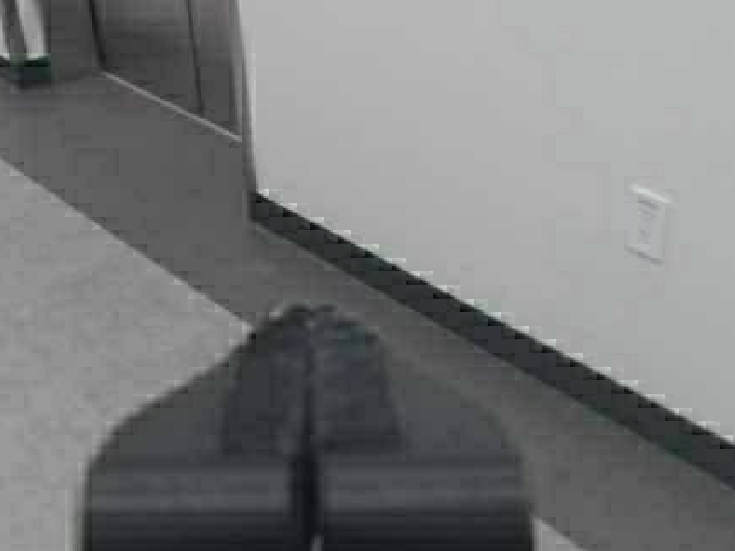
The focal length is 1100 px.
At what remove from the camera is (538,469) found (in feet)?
5.62

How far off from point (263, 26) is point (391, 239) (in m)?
0.49

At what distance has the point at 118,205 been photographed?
253.6cm

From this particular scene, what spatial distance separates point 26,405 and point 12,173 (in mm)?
1011

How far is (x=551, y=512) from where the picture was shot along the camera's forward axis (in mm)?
1629

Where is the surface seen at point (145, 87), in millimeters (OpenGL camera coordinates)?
(-635, 538, -3159)

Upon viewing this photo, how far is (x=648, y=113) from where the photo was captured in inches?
61.23

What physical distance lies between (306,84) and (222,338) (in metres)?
0.52

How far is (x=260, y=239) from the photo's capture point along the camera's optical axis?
237.9 centimetres

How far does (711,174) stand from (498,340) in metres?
0.57

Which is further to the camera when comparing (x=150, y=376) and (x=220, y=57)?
(x=220, y=57)

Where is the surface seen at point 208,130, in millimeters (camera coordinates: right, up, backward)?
(-416, 380, -2893)

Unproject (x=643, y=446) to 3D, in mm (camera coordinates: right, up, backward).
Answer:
(442, -274, -1778)

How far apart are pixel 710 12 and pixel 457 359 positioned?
2.621 feet

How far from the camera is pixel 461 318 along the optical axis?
6.632 feet

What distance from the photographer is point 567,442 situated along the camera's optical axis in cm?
178.2

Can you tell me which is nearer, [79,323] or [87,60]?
[79,323]

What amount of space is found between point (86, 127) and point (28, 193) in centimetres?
47.4

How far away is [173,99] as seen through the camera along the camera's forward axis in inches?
120.36

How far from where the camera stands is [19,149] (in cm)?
284.4
